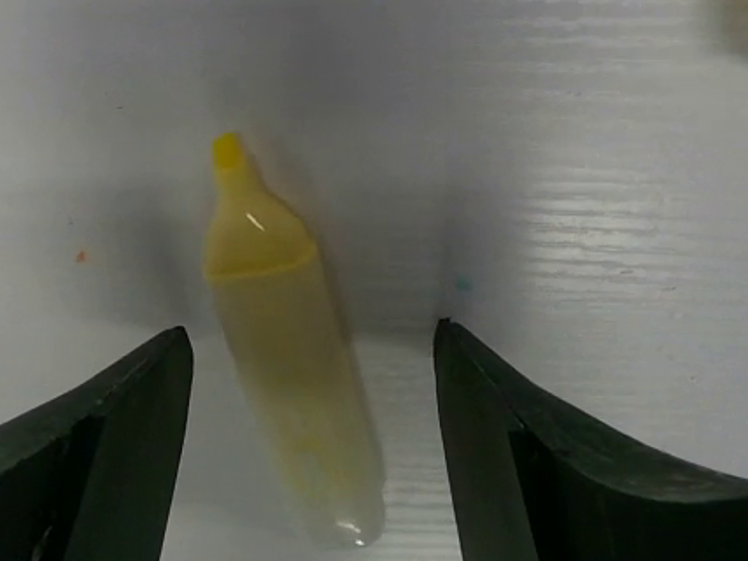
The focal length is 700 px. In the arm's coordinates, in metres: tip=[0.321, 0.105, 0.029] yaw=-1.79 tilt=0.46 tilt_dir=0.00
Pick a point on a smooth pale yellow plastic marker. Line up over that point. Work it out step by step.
Smooth pale yellow plastic marker: at (265, 272)
Going straight down, the gripper lands at: (312, 340)
Error right in the picture ≈ -0.007 m
Error up in the picture ≈ 0.020 m
Picture right, in the arm's axes = (cos(yaw), sin(yaw)) = (cos(-1.79), sin(-1.79)) = (-0.217, -0.976)
Picture up, in the arm's axes = (-sin(yaw), cos(yaw)) = (0.976, -0.217)
Move = error right × picture right + error up × picture up = -0.007 × (-0.217, -0.976) + 0.020 × (0.976, -0.217) = (0.021, 0.002) m
Target = tip + move = (0.321, 0.105) + (0.021, 0.002) = (0.342, 0.107) m
Distance to move = √(0.021² + 0.002²) = 0.021 m
Lined up to begin with (within 0.02 m)? 0.021 ≥ 0.02, so no
